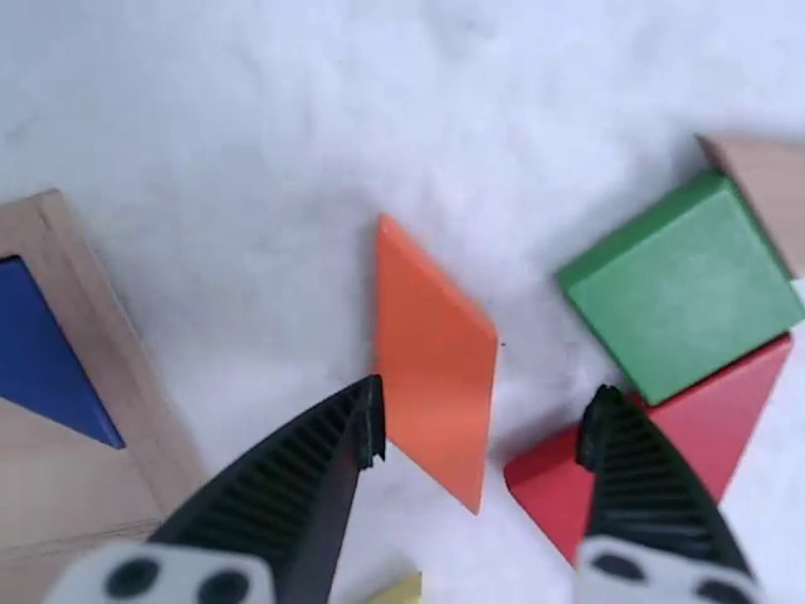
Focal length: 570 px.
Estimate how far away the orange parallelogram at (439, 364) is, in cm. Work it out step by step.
True size ≈ 2.5 cm
Edges: (375, 363), (495, 365)
Size in pixels = √((495 − 375)² + (365 − 363)²) = 120 px
Distance = focal length × true size / size in pixels = 570 × 2.5 / 120 = 11.9 cm
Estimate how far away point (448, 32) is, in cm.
9.6
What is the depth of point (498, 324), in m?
0.120
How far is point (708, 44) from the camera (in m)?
0.095
